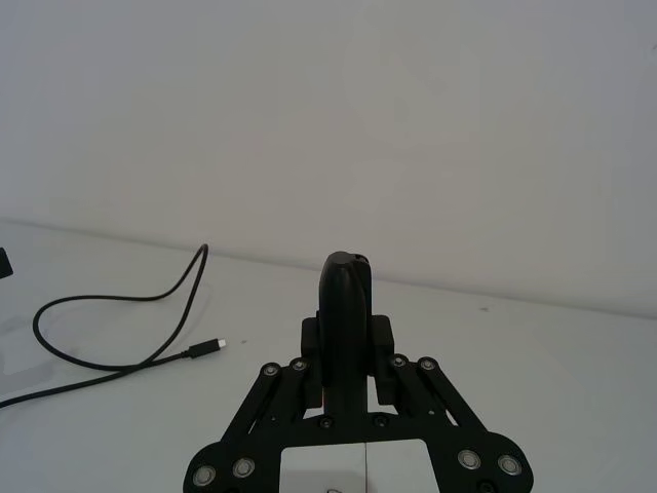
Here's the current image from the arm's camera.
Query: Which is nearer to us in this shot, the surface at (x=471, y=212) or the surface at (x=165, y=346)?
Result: surface at (x=165, y=346)
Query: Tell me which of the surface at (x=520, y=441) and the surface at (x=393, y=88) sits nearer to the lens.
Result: surface at (x=520, y=441)
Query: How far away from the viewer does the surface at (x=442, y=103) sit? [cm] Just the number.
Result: 43.1
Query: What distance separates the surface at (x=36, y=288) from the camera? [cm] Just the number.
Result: 43.0
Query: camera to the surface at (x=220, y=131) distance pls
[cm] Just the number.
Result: 48.9
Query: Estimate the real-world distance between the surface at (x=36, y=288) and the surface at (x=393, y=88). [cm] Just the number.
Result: 44.1
